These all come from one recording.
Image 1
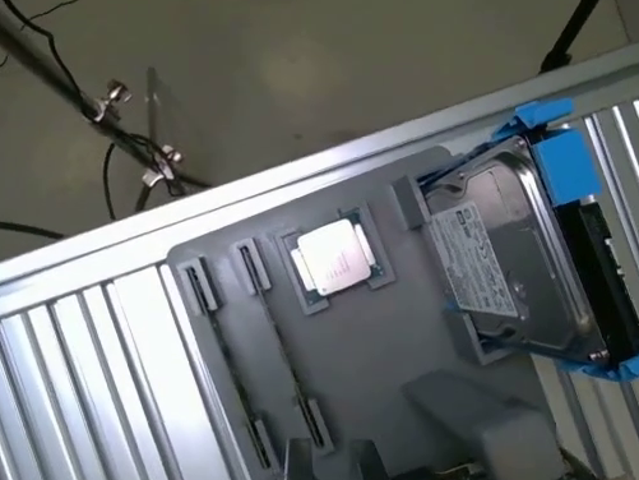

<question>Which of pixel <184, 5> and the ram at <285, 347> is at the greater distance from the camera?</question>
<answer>I think pixel <184, 5>.</answer>
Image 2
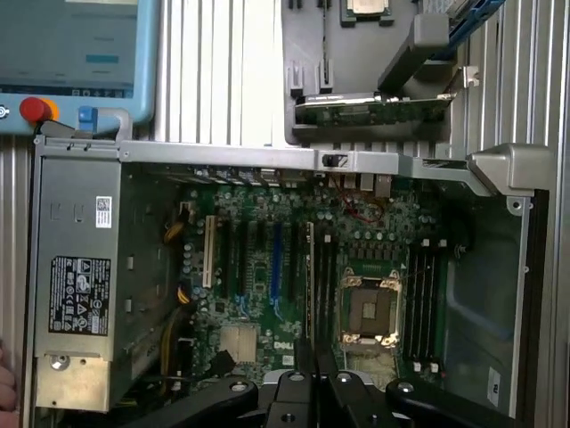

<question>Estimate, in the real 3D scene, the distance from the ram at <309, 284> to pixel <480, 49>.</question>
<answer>It comes to 36.6 cm.</answer>
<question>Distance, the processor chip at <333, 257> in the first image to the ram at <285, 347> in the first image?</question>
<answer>Around 6.9 cm.</answer>
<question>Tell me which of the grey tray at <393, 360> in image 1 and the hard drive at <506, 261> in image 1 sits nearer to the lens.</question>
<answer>Looks like the hard drive.</answer>
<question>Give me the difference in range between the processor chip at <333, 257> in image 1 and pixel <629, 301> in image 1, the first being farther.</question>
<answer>by 12.6 cm</answer>
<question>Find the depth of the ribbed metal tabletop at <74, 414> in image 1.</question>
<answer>Close to 32.3 cm.</answer>
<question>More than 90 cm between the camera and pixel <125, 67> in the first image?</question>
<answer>yes</answer>
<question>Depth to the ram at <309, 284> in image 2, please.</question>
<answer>Close to 42.6 cm.</answer>
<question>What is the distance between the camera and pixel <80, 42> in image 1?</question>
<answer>Somewhere near 120.1 cm.</answer>
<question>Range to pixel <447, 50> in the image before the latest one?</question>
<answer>Depth: 128.5 cm.</answer>
